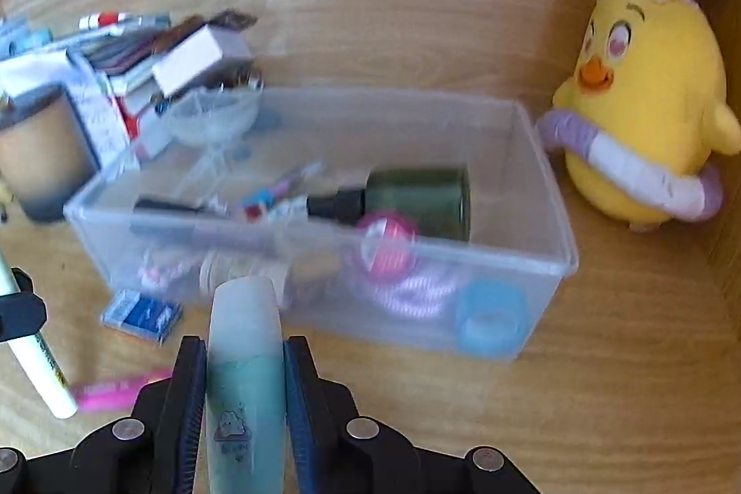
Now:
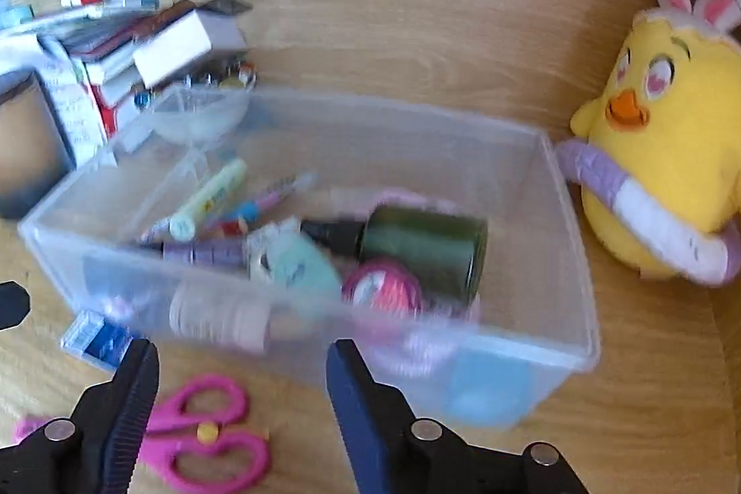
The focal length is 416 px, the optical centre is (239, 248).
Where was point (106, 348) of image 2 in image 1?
[143, 317]
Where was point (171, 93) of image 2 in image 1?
[189, 98]
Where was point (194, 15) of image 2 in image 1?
[205, 29]
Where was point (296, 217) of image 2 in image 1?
[306, 196]
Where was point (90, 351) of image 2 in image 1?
[128, 321]
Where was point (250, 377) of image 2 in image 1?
hidden
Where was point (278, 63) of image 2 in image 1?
[283, 69]
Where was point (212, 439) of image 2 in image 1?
hidden
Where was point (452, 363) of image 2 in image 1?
[450, 288]
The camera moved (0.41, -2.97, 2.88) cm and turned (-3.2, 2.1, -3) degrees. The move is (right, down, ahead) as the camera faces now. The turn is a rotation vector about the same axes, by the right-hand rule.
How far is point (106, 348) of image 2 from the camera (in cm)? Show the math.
Match in image 1: (143, 317)
Lens distortion: too large to triangulate
Depth: about 21.8 cm
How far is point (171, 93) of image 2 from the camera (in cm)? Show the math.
Match in image 1: (189, 98)
Lens distortion: too large to triangulate
Depth: about 27.8 cm
